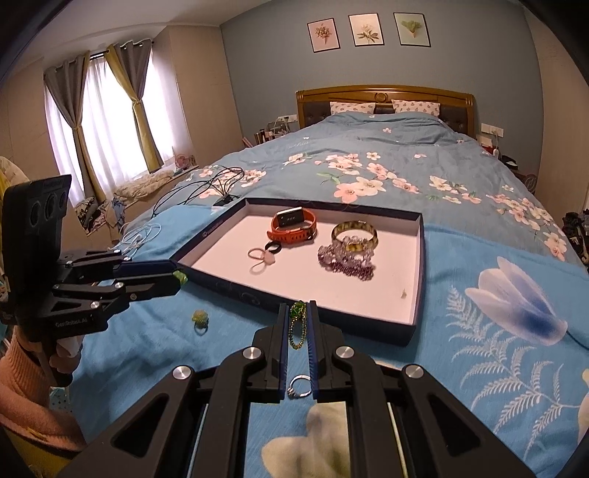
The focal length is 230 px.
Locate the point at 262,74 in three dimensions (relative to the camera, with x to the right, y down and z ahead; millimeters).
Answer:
(-392, -2145, 2028)

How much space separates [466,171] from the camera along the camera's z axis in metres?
0.717

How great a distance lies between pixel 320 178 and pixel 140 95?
8.263ft

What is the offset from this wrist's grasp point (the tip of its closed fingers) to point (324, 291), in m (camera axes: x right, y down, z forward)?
(0.029, 0.002, 0.104)

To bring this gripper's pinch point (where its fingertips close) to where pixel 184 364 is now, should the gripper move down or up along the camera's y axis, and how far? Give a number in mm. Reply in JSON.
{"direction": "down", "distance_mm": 69}

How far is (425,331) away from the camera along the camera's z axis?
17.2 cm

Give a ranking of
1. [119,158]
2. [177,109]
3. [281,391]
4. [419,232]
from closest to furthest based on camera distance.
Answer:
1. [281,391]
2. [419,232]
3. [119,158]
4. [177,109]

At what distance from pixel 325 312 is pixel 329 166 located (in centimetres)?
59.4

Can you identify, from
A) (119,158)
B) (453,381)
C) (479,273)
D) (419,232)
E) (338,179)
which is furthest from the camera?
(119,158)

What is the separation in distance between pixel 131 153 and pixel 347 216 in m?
2.643

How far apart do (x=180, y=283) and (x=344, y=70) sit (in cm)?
245.0

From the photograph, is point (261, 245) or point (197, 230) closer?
point (261, 245)

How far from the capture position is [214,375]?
0.068 m

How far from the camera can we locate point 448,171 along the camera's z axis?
0.734 metres

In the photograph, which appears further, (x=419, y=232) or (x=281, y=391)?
(x=419, y=232)

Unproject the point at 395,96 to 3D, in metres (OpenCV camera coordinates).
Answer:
(0.908, -1.440, 1.539)

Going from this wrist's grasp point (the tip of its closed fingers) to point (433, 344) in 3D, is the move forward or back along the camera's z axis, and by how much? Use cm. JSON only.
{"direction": "forward", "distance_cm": 3.0}

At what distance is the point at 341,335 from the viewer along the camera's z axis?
0.305 feet

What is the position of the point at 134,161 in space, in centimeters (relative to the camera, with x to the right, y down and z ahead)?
(-179.9, -103.8, 189.4)

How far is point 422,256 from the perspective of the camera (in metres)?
0.209

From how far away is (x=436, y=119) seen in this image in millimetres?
1315

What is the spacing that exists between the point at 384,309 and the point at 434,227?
0.539 feet

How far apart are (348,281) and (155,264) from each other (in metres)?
0.192

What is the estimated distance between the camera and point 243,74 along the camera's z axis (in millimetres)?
2113

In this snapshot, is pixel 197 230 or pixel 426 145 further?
pixel 426 145

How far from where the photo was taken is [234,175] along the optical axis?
1.021 metres

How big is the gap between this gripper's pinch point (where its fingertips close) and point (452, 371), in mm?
140
